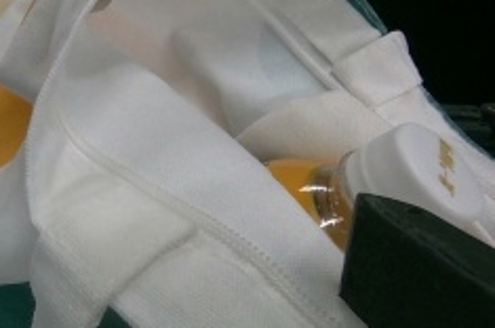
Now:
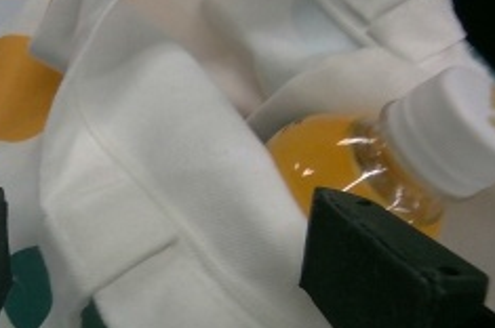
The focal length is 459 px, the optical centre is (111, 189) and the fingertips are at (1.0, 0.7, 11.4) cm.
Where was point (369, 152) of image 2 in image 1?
[328, 201]
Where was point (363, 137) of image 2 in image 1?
[322, 186]
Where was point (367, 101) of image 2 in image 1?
[329, 148]
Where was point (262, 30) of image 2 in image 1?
[229, 66]
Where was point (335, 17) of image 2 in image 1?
[301, 57]
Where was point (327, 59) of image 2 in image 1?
[292, 102]
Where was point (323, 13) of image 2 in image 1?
[288, 51]
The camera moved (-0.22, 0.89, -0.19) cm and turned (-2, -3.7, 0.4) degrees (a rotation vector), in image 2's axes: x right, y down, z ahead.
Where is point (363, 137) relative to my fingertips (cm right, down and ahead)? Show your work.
Match in image 1: (322, 186)
Lens distortion: small
Corrected for the turn = (322, 186) rotated by (2, 3.7, -0.4) degrees = (359, 168)
Disparity in y = 168 − 137 = 31 px
Pixels from centre = 168 − 189 = -21 px
Depth = (focal length × move down − pixels from centre × move ahead) ÷ disparity = (459 × 0.89 − (-21) × (-0.19)) ÷ 31 = (408.51 − 3.99) ÷ 31 = 404.52 ÷ 31 = 13.0 cm
Right of the camera = (x − centre x) × depth ÷ focal length = (363 − 111) × 13.0 ÷ 459 = 7.1 cm
Down from the camera = (y − centre y) × depth ÷ focal length = (137 − 189) × 13.0 ÷ 459 = -1.5 cm
Offset = (right, down, depth) − fingertips = (7.1, -1.5, 13.0) − (1.0, 0.7, 11.4) = (6.1, -2.2, 1.6) cm
Between the fingers? no
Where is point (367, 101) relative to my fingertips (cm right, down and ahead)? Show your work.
Match in image 1: (329, 148)
Lens distortion: small
Corrected for the turn = (329, 148) rotated by (2, 3.7, -0.4) degrees = (367, 128)
Disparity in y = 128 − 101 = 27 px
Pixels from centre = 128 − 189 = -61 px
Depth = (focal length × move down − pixels from centre × move ahead) ÷ disparity = (459 × 0.89 − (-61) × (-0.19)) ÷ 27 = (408.51 − 11.59) ÷ 27 = 396.92 ÷ 27 = 14.7 cm
Right of the camera = (x − centre x) × depth ÷ focal length = (367 − 111) × 14.7 ÷ 459 = 8.2 cm
Down from the camera = (y − centre y) × depth ÷ focal length = (101 − 189) × 14.7 ÷ 459 = -2.8 cm
Offset = (right, down, depth) − fingertips = (8.2, -2.8, 14.7) − (1.0, 0.7, 11.4) = (7.2, -3.5, 3.3) cm
Between the fingers? no
